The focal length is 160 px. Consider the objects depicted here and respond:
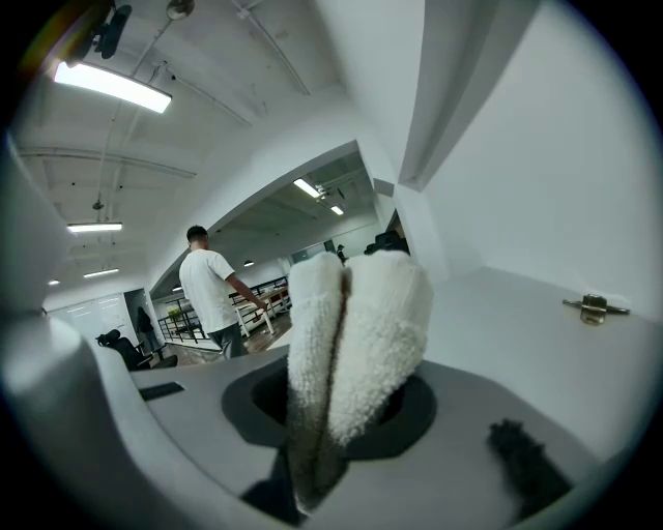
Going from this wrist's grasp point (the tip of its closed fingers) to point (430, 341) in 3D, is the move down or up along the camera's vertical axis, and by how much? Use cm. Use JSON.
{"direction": "down", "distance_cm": 12.4}

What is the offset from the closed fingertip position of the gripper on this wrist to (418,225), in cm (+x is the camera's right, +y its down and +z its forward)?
(72.3, -40.3, 110.9)

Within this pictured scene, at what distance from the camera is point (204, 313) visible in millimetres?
1036

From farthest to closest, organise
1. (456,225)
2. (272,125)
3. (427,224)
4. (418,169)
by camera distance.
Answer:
1. (272,125)
2. (427,224)
3. (418,169)
4. (456,225)

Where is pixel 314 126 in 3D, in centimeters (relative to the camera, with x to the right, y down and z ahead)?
(-23.0, -163.0, 145.6)

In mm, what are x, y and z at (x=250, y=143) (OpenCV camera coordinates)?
(-1201, -1759, 1729)

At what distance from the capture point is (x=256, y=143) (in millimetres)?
1703

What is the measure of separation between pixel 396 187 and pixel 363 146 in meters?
0.544

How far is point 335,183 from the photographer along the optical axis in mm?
3568

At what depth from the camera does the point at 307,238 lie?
5613 mm

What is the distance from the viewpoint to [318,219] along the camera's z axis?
5.370 metres

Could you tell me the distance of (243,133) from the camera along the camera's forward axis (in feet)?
5.649

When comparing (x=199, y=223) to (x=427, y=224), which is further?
(x=199, y=223)

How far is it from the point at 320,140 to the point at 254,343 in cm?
335.8

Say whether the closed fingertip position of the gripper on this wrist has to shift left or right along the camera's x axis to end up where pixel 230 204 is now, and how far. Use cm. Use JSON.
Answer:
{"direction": "left", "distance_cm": 150.1}

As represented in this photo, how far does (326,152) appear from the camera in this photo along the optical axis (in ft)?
4.845

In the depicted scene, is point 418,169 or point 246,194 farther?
point 246,194

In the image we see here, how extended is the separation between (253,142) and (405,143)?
213.8 cm

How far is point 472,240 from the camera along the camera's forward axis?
65.6cm

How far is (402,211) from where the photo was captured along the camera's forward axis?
1.337m

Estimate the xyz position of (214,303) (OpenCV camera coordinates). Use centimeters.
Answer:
(-96.8, 30.8, 106.8)

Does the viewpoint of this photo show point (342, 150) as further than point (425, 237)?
Yes

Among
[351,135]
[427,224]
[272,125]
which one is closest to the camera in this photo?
[427,224]

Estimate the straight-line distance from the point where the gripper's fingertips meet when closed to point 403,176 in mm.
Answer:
1379

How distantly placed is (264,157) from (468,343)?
2.445 metres

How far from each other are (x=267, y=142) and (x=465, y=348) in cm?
256.1

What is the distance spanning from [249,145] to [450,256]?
9.056 ft
